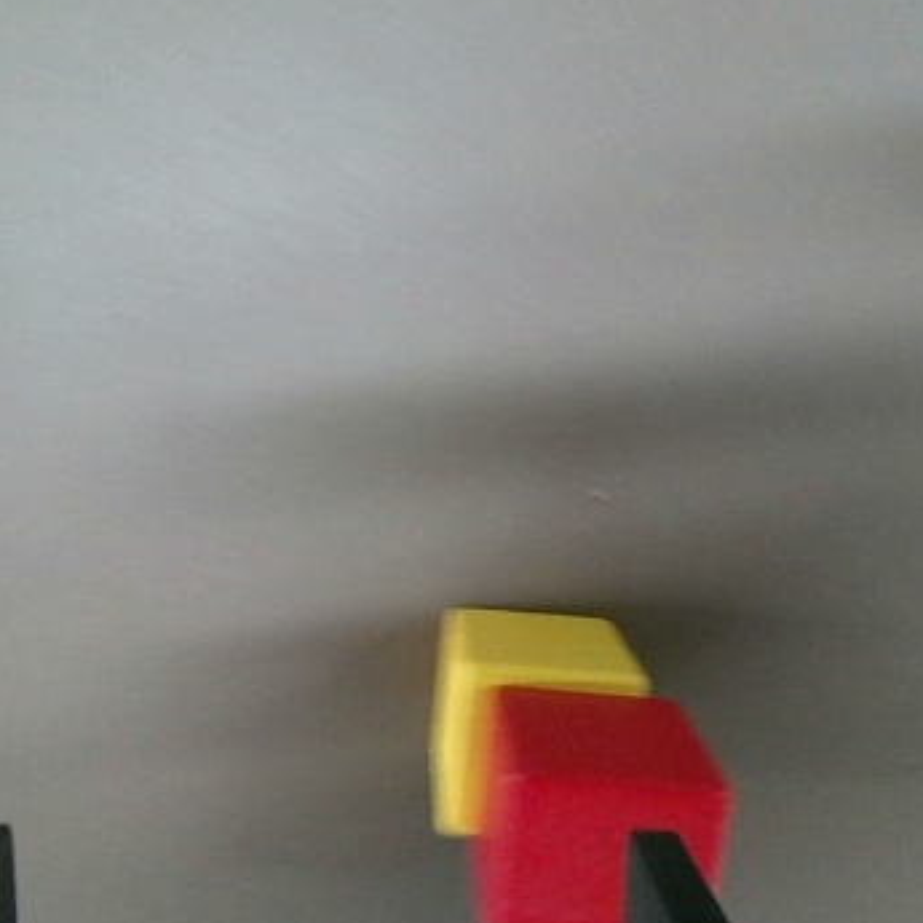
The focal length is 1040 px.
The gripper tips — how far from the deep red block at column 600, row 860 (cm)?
around 6.7 cm
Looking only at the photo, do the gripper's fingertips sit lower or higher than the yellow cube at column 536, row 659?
lower
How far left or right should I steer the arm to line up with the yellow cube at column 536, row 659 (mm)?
right by 47 mm
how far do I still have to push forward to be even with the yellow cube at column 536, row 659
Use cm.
around 9.6 cm
